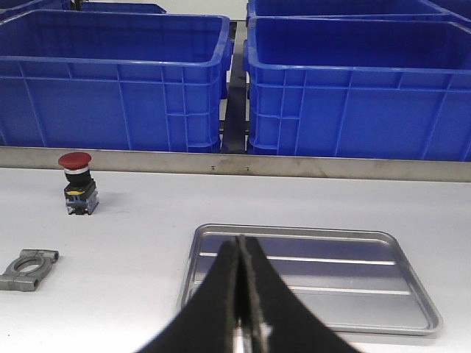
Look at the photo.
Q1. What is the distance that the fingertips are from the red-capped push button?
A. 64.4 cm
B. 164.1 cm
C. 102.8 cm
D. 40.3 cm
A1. D. 40.3 cm

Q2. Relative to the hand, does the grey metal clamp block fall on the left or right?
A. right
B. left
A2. B. left

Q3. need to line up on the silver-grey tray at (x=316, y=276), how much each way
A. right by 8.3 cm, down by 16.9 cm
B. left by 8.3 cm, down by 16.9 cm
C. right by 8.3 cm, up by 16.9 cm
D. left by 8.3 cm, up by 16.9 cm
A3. A. right by 8.3 cm, down by 16.9 cm

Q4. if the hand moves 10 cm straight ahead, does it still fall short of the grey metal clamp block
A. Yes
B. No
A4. A. Yes

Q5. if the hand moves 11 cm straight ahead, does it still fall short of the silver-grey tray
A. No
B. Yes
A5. B. Yes

